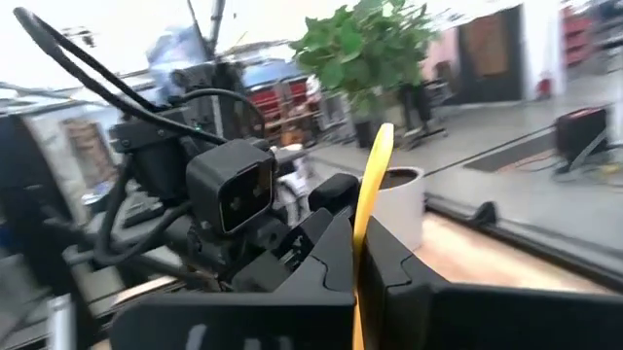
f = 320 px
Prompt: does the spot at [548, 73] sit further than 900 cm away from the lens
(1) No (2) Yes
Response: (1) No

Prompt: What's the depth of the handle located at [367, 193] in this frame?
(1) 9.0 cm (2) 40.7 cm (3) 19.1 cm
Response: (1) 9.0 cm

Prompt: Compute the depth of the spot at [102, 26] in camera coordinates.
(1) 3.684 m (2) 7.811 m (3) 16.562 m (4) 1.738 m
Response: (1) 3.684 m

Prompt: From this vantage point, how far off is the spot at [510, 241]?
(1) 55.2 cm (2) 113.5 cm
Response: (1) 55.2 cm

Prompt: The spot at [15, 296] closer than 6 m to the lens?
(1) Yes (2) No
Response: (1) Yes

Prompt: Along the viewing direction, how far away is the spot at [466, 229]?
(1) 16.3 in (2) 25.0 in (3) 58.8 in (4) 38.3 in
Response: (2) 25.0 in

